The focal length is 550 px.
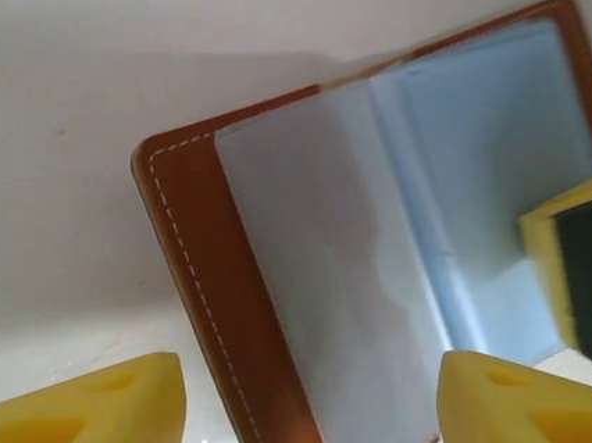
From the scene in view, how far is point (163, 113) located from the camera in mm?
148

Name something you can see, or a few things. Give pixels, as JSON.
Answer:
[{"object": "reddish-brown stitched cover", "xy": [204, 247]}]

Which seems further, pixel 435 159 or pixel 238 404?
pixel 435 159

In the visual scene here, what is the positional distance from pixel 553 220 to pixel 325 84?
7.1 cm

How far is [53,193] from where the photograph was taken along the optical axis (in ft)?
0.47

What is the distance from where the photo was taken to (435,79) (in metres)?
0.16

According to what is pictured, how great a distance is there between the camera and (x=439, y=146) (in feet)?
0.52

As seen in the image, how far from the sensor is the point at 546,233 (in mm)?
133

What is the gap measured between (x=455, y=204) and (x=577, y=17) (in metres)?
0.07

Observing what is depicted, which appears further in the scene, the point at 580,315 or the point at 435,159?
the point at 435,159

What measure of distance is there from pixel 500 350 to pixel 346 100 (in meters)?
0.09

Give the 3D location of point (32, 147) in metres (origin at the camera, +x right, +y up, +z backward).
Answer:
(-0.069, 0.019, -0.141)

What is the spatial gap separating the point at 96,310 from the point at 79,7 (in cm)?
8.1

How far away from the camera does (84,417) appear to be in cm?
7.3

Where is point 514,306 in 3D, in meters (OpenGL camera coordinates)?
(0.066, -0.025, -0.165)

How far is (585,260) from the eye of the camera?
12.5cm

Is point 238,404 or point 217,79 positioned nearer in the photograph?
point 238,404

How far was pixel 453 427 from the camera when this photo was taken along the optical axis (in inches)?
3.50
